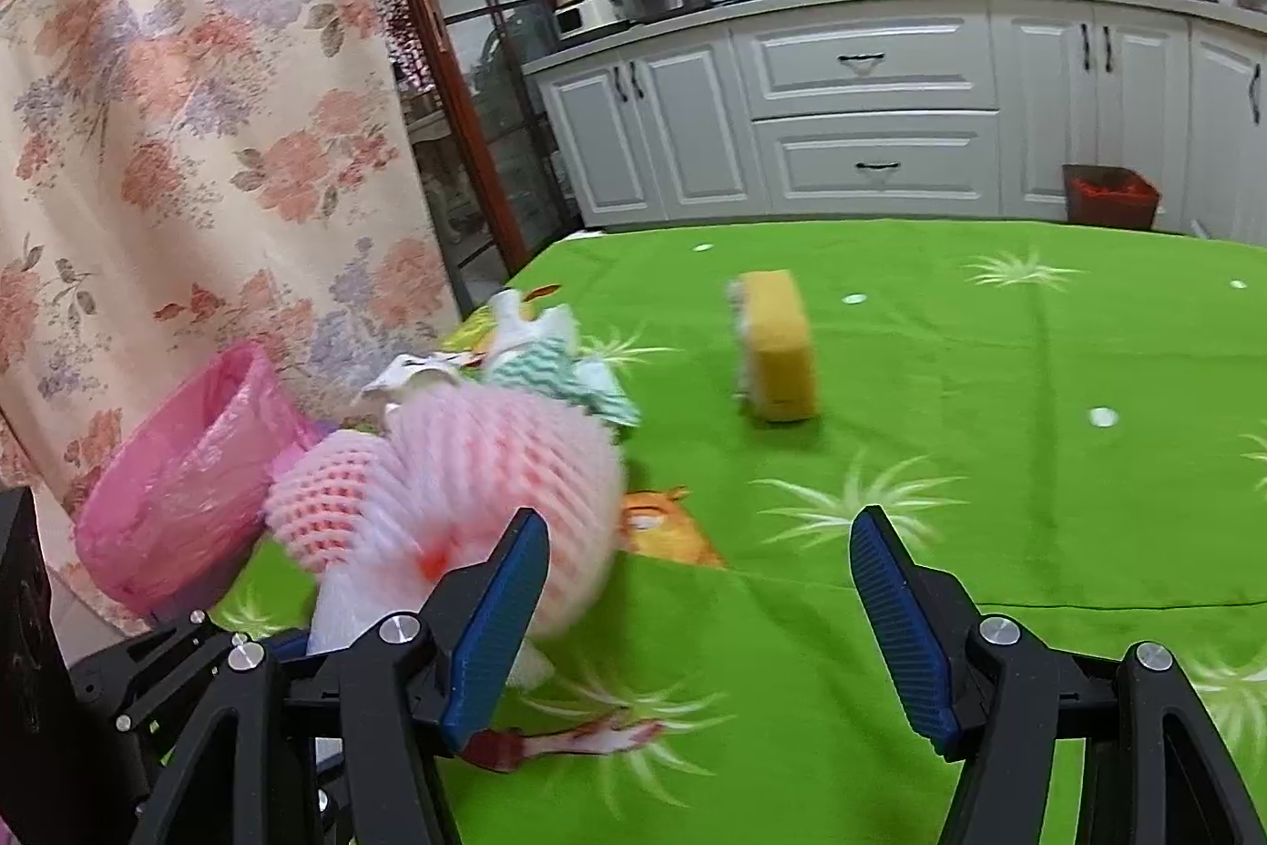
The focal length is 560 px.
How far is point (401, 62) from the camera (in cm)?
154.9
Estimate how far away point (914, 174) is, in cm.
146.2
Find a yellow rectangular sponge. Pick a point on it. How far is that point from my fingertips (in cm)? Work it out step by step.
Where the fingertips would meet: at (703, 535), depth ≈ 12.9 cm
Yellow rectangular sponge: at (775, 348), depth ≈ 22.4 cm
Ahead = object depth - fingertip depth = 22.4 - 12.9 = 9.5 cm
Right of the fingertips ≈ 3.0 cm
Down from the fingertips ≈ -4.9 cm
Straight-line distance = sqrt(ahead^2 + right^2 + down^2) = sqrt(9.5^2 + 3.0^2 + (-4.9)^2) = 11.1 cm
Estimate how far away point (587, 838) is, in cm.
12.8
